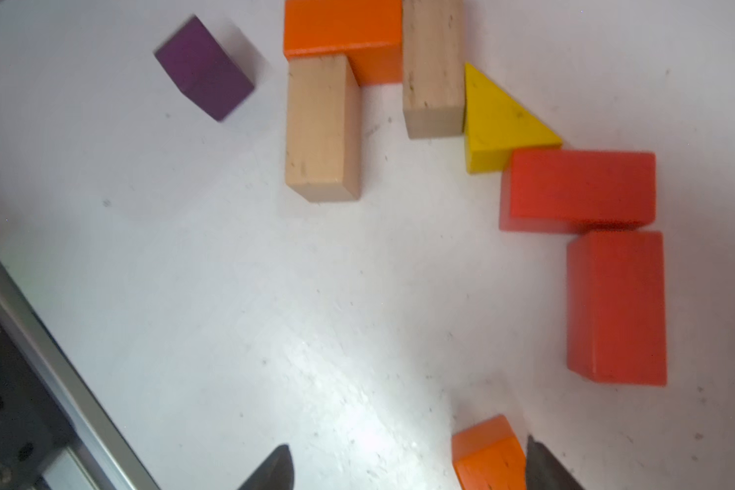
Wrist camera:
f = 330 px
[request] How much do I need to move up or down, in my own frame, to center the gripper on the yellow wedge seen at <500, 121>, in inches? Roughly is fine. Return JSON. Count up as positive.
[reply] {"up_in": 3}
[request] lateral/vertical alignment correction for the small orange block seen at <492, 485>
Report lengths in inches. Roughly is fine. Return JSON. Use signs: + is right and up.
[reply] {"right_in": 1, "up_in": -2}
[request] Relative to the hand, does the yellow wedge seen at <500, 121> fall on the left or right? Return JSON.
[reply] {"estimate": "right"}
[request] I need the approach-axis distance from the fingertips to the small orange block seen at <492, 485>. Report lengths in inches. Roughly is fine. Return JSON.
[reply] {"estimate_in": 1}
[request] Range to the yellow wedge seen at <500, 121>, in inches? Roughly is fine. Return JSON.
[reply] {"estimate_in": 6}
